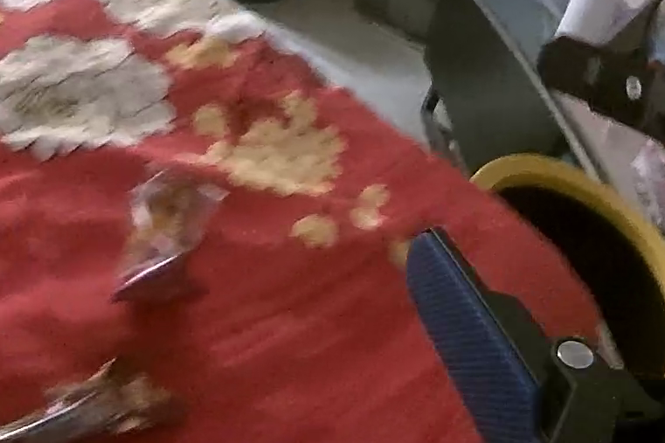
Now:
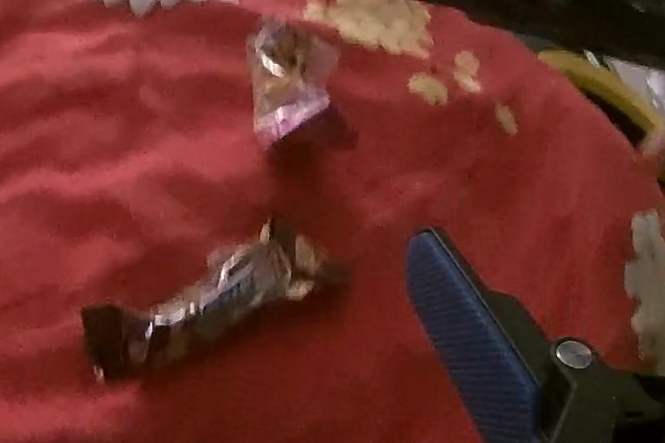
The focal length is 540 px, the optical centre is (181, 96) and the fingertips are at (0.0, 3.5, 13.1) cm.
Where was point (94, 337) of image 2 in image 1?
out of view
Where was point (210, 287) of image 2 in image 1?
[44, 416]
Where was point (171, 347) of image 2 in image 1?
out of view
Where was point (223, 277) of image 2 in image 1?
[57, 408]
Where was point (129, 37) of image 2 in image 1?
[28, 183]
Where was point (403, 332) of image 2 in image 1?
out of view
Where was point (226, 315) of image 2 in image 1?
[52, 439]
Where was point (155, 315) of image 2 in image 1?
out of view
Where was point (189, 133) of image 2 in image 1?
[61, 276]
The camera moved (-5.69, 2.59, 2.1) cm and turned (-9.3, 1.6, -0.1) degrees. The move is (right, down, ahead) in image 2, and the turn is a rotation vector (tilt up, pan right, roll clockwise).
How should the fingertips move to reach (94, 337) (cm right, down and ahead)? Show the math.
In image 1: out of view, so can't triangulate
Depth ≈ 12.6 cm
Right of the camera ≈ -2.2 cm
Down from the camera ≈ 6.1 cm
From the fingertips = (right, down, depth) - fingertips = (-2.2, 6.1, 12.6) - (0.0, 3.5, 13.1) = (-2.2, 2.6, -0.5) cm
Between the fingers? no
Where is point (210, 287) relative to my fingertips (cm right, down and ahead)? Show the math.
In image 1: (44, 416)
Lens distortion: too large to triangulate
Depth ≈ 13.8 cm
Right of the camera ≈ 0.8 cm
Down from the camera ≈ 5.1 cm
From the fingertips = (right, down, depth) - fingertips = (0.8, 5.1, 13.8) - (0.0, 3.5, 13.1) = (0.8, 1.6, 0.7) cm
Between the fingers? maybe
